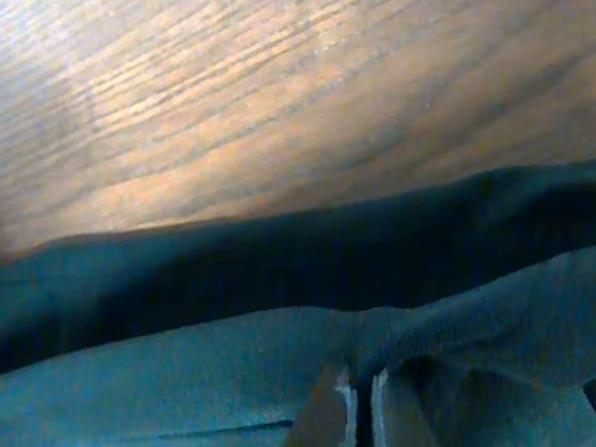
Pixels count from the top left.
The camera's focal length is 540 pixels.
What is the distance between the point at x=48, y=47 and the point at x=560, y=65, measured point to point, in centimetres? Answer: 28.6cm
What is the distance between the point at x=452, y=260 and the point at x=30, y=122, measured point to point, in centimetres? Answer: 26.3cm
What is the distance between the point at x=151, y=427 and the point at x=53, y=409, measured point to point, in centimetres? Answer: 6.1cm
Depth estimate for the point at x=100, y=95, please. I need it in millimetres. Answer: 312mm
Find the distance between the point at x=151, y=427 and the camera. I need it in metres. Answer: 0.263m
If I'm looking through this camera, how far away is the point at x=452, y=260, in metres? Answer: 0.216m
